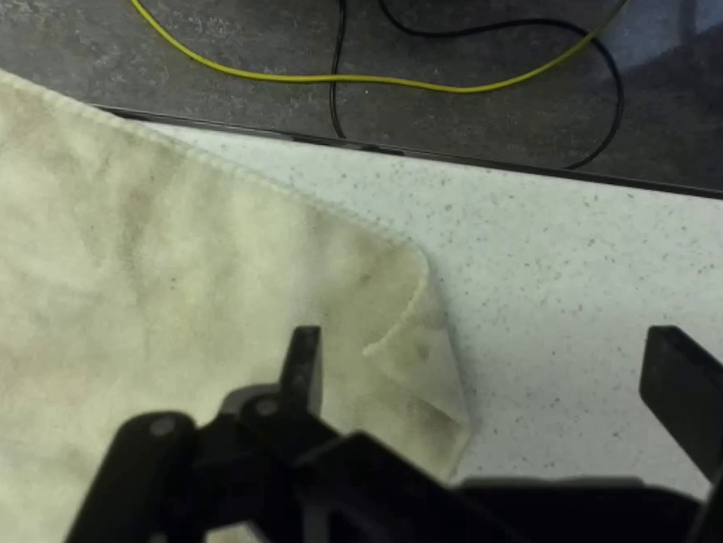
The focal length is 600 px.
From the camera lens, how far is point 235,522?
11.8cm

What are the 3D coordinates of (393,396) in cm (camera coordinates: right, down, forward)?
(1.3, 5.2, 24.6)

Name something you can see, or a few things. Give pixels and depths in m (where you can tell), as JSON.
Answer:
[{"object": "floor", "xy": [232, 24], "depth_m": 1.027}, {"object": "yellow cable", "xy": [346, 77]}]

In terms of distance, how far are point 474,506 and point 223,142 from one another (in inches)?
7.26

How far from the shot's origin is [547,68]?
1.089 meters

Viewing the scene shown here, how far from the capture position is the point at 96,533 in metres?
0.085

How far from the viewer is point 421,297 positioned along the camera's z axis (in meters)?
0.227

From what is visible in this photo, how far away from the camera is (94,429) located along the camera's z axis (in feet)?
0.791

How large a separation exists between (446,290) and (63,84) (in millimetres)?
992

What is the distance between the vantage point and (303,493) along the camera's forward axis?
0.317 ft

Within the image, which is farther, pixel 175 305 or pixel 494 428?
pixel 494 428

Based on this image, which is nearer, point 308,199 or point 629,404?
point 308,199

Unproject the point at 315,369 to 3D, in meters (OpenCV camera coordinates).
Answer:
(-0.010, 0.022, 0.137)

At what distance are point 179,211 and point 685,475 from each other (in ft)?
0.832

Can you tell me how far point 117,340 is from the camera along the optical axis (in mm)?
236

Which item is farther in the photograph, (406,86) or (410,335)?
(406,86)

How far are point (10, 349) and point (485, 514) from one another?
8.51 inches

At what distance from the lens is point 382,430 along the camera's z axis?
9.81 inches
